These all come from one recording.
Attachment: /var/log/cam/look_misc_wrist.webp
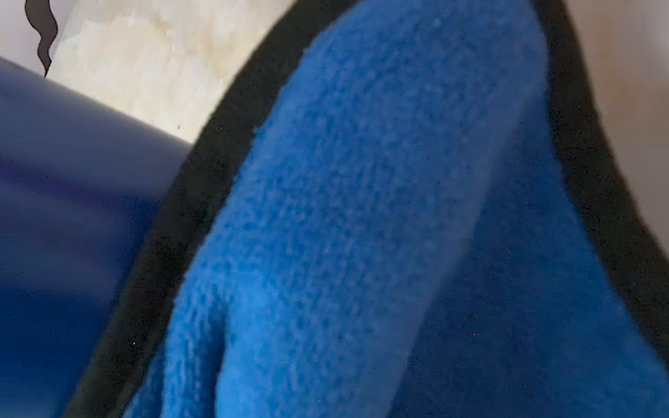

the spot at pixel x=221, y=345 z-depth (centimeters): 7
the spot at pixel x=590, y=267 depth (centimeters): 10
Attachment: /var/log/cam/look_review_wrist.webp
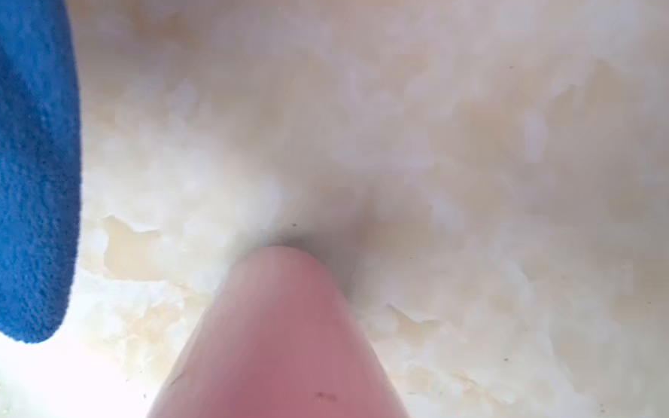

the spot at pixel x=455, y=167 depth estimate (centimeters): 28
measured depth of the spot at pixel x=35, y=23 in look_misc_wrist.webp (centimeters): 52
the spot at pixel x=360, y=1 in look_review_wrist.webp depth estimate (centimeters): 29
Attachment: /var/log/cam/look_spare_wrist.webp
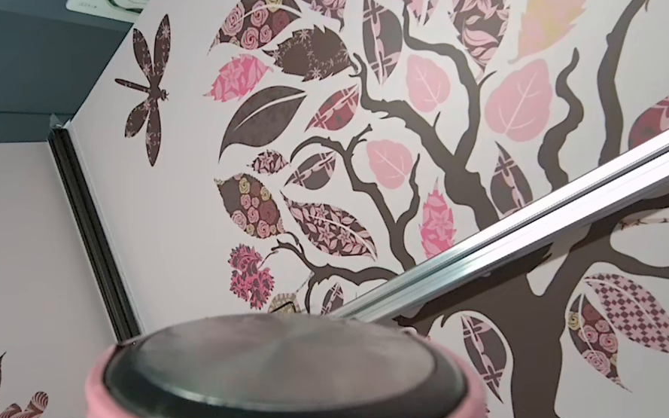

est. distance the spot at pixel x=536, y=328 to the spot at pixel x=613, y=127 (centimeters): 18
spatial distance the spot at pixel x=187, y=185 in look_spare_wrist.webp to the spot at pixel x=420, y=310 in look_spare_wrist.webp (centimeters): 38
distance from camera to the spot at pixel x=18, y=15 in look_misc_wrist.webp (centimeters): 51
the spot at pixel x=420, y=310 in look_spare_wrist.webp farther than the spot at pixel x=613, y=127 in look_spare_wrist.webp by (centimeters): 10
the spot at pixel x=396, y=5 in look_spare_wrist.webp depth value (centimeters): 56
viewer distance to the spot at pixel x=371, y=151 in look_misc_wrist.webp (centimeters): 7
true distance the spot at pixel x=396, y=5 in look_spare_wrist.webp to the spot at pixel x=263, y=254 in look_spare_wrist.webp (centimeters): 32
